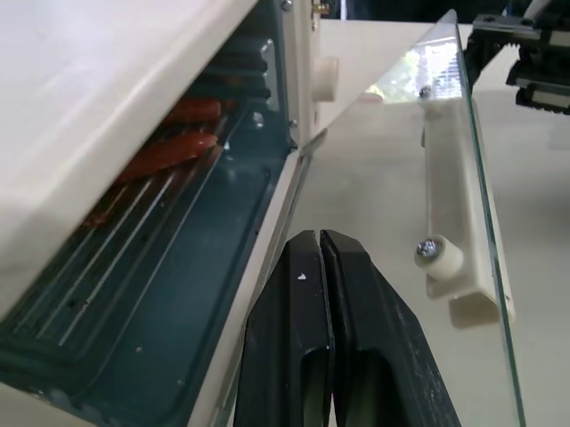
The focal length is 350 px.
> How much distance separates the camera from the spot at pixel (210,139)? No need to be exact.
The depth of the spot at pixel (210,139) is 24 centimeters.
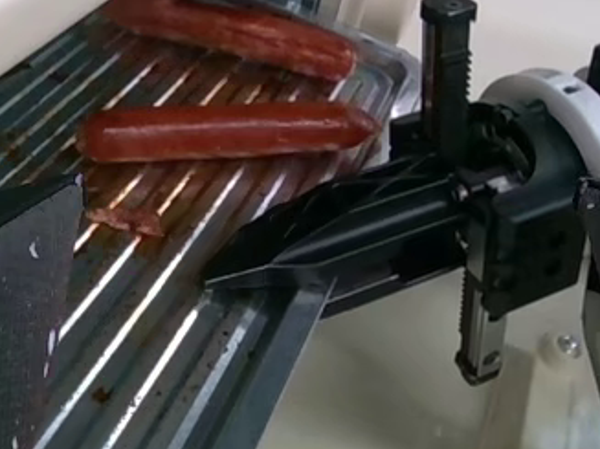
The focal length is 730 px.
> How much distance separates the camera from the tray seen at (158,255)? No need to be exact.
The depth of the tray seen at (158,255) is 20 centimeters.
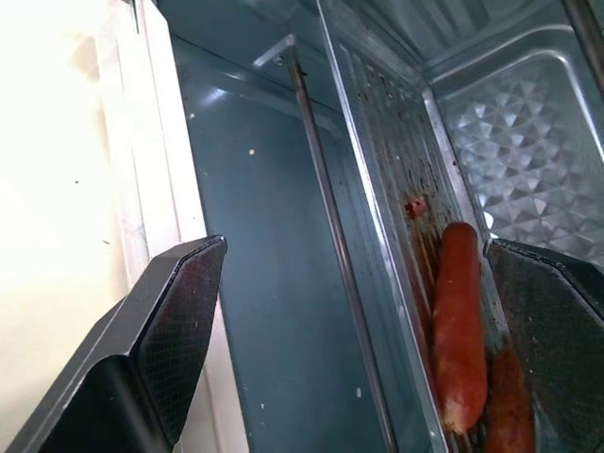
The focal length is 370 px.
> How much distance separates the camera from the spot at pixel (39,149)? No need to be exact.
The depth of the spot at pixel (39,149) is 14 centimeters.
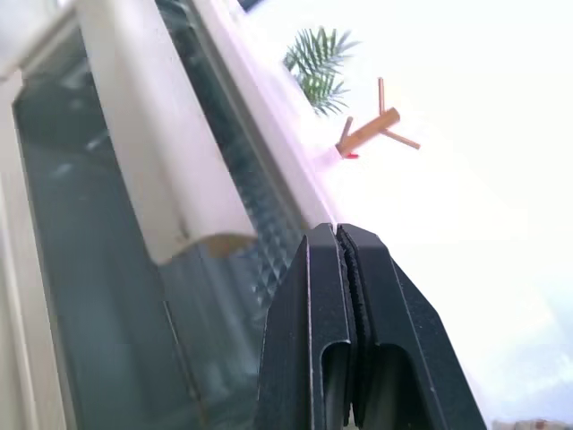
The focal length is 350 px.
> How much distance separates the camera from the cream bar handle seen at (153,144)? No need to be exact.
The depth of the cream bar handle seen at (153,144) is 11 centimeters.
